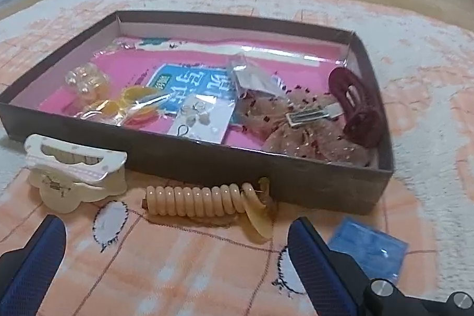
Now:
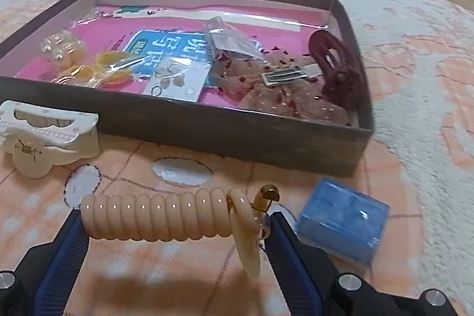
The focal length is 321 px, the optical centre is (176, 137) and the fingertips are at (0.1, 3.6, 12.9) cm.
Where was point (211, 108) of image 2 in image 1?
[238, 150]
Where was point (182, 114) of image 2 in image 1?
[208, 155]
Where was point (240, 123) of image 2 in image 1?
[265, 164]
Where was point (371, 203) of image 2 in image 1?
[390, 240]
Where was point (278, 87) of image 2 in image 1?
[301, 127]
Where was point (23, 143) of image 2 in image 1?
[51, 179]
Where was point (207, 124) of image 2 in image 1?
[233, 164]
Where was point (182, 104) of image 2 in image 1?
[209, 145]
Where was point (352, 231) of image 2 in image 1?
[372, 267]
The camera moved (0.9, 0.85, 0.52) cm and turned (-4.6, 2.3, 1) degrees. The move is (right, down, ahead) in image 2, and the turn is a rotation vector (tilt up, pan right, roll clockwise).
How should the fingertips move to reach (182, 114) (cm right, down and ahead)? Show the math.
In image 1: (208, 155)
Lens distortion: small
Corrected for the turn = (208, 155) rotated by (4.6, -2.3, -1) degrees = (195, 129)
Disparity in y = 129 − 114 = 15 px
Pixels from centre = 129 − 137 = -8 px
Depth = (focal length × move down − pixels from centre × move ahead) ÷ disparity = (321 × 0.85 − (-8) × 0.52) ÷ 15 = (272.85 − (-4.16)) ÷ 15 = 277.01 ÷ 15 = 18.5 cm
Right of the camera = (x − centre x) × depth ÷ focal length = (182 − 176) × 18.5 ÷ 321 = 0.3 cm
Down from the camera = (y − centre y) × depth ÷ focal length = (114 − 137) × 18.5 ÷ 321 = -1.3 cm
From the fingertips = (right, down, depth) − fingertips = (0.3, -1.3, 18.5) − (0.1, 3.6, 12.9) = (0.2, -4.9, 5.6) cm
Is that point where the fingertips would close? no
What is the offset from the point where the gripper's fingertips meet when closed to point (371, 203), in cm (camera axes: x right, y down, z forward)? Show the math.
In image 1: (390, 240)
Lens distortion: too large to triangulate
Depth by eye ≈ 13.2 cm
Right of the camera ≈ 9.4 cm
Down from the camera ≈ 3.2 cm
From the fingertips = (right, down, depth) − fingertips = (9.4, 3.2, 13.2) − (0.1, 3.6, 12.9) = (9.3, -0.4, 0.3) cm
Is that point where the fingertips would close? no
